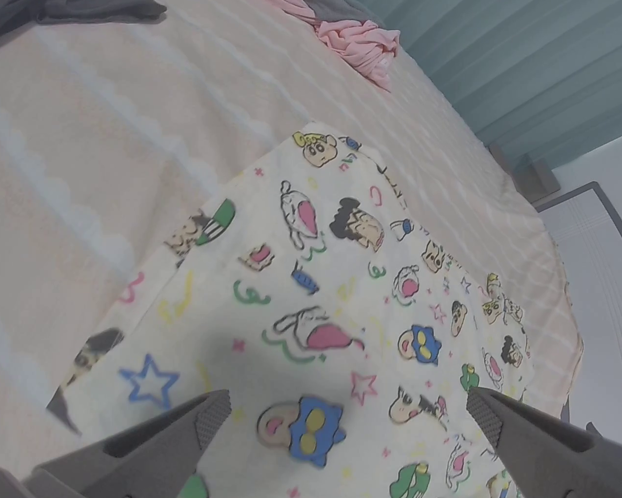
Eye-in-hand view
Does the camera see the spot at pixel (137,362) at a greater distance than the spot at pixel (465,64)? -> No.
What's the depth to the spot at pixel (558,224)? A rough figure will do. Answer in a sentence. -> The depth is 905 millimeters.
Which one is more in the foreground, the spot at pixel (319,324) or the spot at pixel (223,65)? Answer in a sentence. -> I'd say the spot at pixel (319,324).
The spot at pixel (184,118) is how far from the camera? A rough figure will do. Tell me briefly. -> 178 millimeters or so.
How much distance separates the camera from the spot at pixel (394,487)? A rough figure will do. Tell me briefly. -> Estimated at 135 millimeters.
What distance is there between the spot at pixel (184,118) and the spot at pixel (319,324)? A rough figure will do. Tell me briefly. -> Roughly 183 millimeters.
